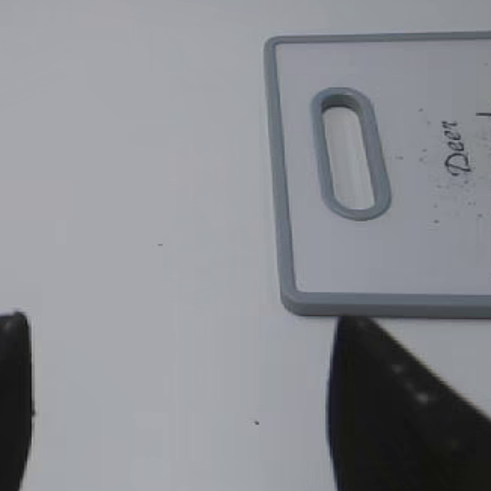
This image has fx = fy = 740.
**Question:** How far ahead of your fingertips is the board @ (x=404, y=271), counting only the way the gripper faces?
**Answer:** 10.0 in

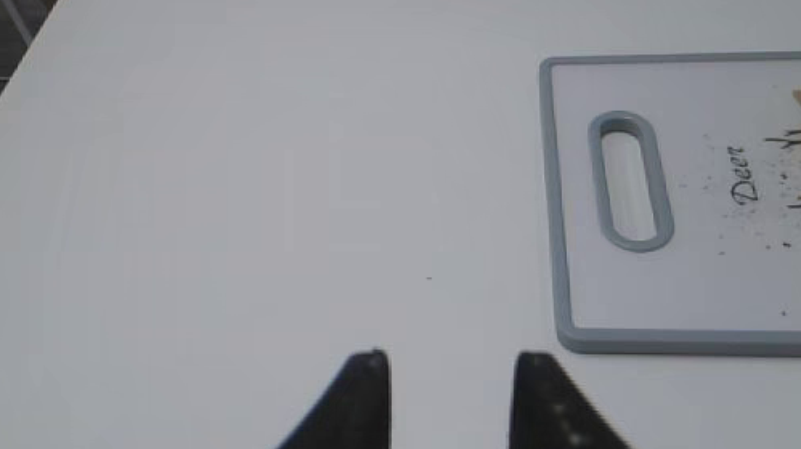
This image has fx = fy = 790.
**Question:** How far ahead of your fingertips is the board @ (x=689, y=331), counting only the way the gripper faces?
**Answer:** 9.6 in

